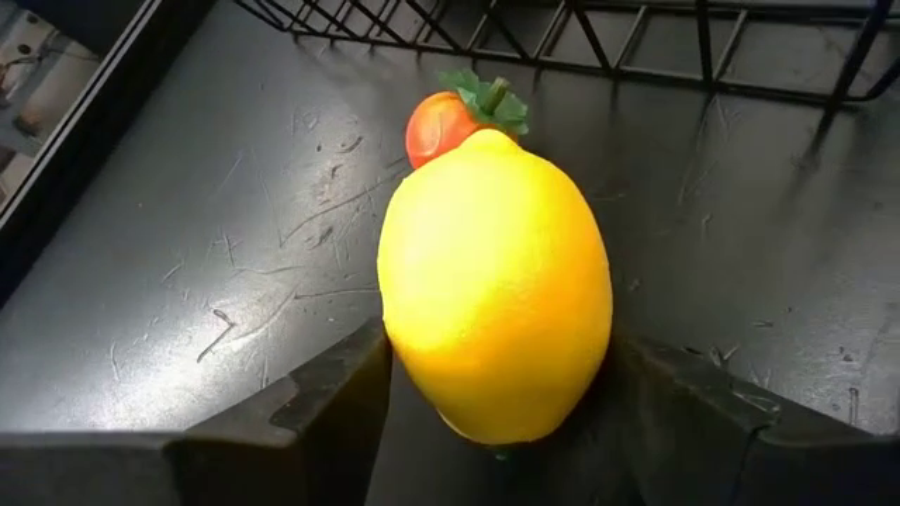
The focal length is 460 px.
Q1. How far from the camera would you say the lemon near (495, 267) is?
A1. 8 cm

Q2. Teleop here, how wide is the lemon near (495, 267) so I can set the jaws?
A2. 5 cm

